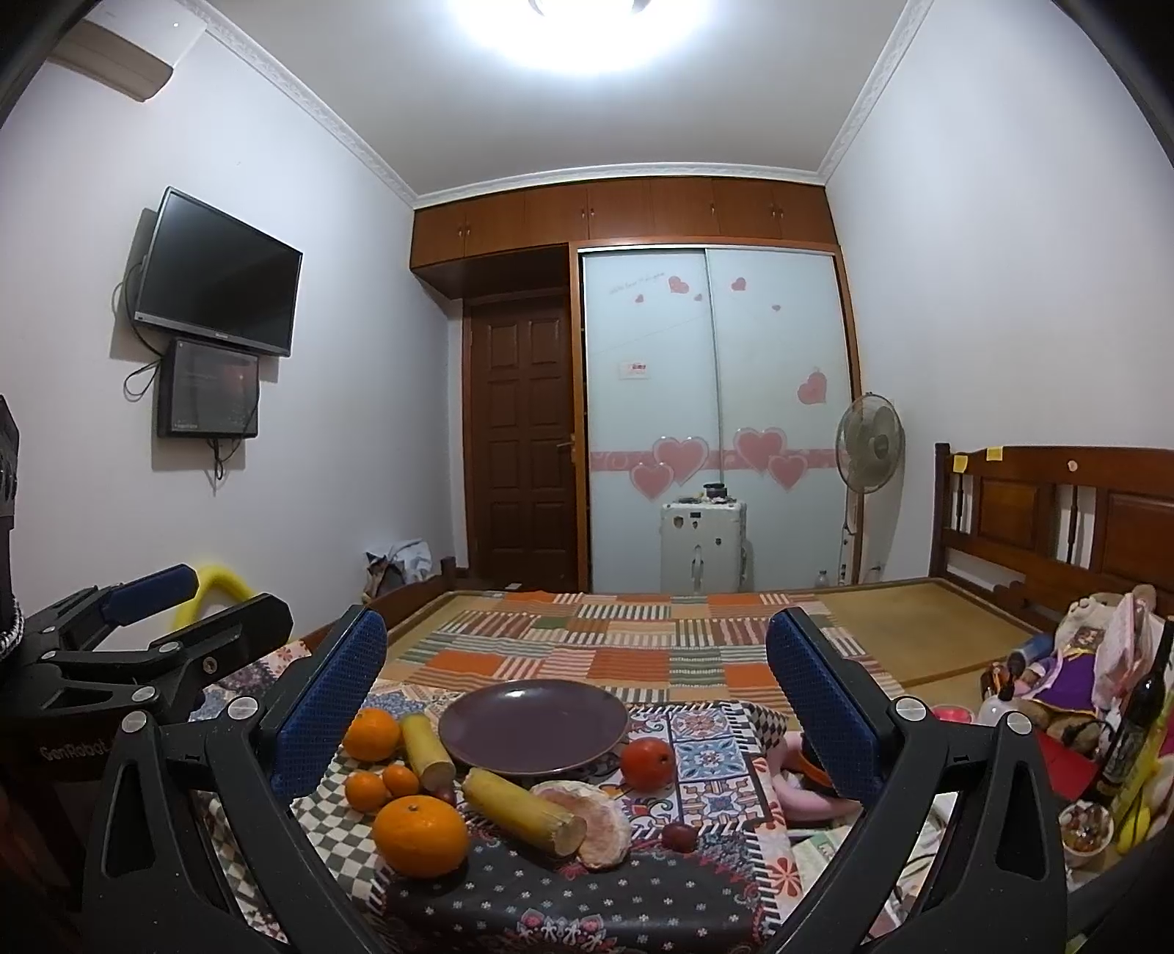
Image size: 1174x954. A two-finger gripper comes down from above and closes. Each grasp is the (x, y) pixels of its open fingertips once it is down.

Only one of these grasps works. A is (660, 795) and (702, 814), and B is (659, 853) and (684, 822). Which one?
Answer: B

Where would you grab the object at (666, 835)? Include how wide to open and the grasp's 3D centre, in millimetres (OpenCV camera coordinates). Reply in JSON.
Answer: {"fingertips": [[653, 859], [704, 819]], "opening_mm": 60, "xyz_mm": [79, 260, 255]}

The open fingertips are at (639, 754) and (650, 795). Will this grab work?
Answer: Yes

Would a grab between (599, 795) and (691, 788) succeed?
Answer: No

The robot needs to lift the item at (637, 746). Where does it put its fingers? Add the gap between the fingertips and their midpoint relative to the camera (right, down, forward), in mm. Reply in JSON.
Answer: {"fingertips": [[603, 774], [690, 774]], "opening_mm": 76, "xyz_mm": [64, 248, 333]}

